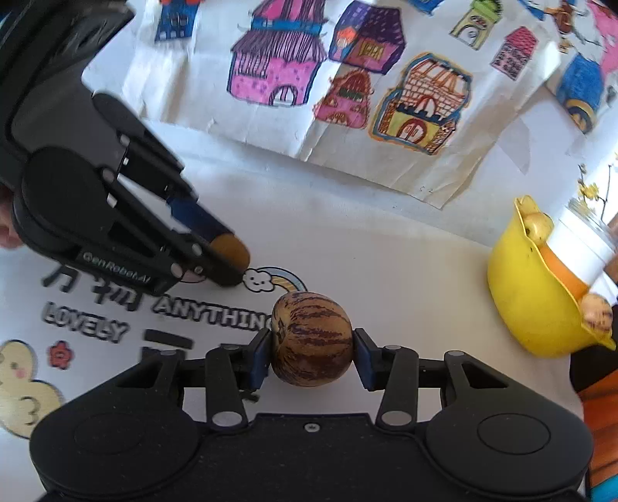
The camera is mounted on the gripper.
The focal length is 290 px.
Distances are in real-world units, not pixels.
The Euclidean distance from the point at (294,243) to the point at (310,337) measures 129 millimetres.
Of the point at (425,444) and the striped tan-and-purple melon-like fruit located at (312,340), the more remote from the camera is the striped tan-and-purple melon-like fruit located at (312,340).
Of the point at (146,379) and the brown fruit located at (231,251), the more distant from the viewpoint is the brown fruit located at (231,251).
